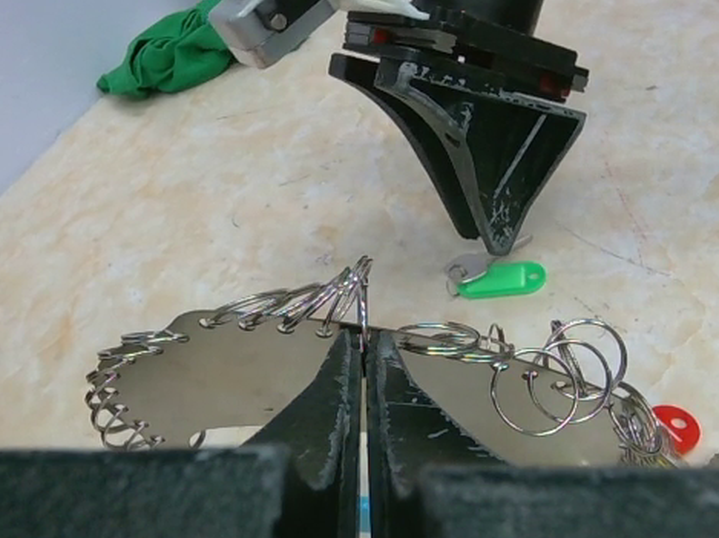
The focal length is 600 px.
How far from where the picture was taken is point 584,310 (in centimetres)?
29.7

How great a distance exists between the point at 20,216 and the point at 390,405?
23.47 inches

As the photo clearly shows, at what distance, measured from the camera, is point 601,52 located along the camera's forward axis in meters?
0.45

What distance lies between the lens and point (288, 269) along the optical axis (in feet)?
1.29

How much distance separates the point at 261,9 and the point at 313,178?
0.25 meters

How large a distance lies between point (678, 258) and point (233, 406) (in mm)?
237

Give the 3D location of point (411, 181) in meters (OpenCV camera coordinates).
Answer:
(0.036, -0.060, 0.415)

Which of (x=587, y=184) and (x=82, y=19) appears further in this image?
(x=82, y=19)

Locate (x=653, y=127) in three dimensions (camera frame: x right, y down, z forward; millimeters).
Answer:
(184, -88, 371)

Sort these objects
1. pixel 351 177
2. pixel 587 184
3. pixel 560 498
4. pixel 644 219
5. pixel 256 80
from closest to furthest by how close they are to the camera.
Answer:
pixel 560 498 → pixel 644 219 → pixel 587 184 → pixel 351 177 → pixel 256 80

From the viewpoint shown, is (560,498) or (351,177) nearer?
(560,498)

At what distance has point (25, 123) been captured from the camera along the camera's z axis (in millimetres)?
661

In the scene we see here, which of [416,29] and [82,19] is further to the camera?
[82,19]

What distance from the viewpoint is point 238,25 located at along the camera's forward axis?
0.21 m

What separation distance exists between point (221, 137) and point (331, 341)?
438 mm

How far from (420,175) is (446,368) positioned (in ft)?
0.91

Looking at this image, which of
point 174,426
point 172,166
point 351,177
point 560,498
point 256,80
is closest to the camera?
point 560,498

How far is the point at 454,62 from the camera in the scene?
23.4 cm

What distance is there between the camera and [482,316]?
316 mm

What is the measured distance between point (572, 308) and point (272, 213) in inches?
9.13

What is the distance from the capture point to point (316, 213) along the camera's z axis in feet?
1.40

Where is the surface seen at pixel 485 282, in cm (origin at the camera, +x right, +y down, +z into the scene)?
(6.8, 0.7, 32.6)

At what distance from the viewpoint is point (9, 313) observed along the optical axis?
18.56 inches
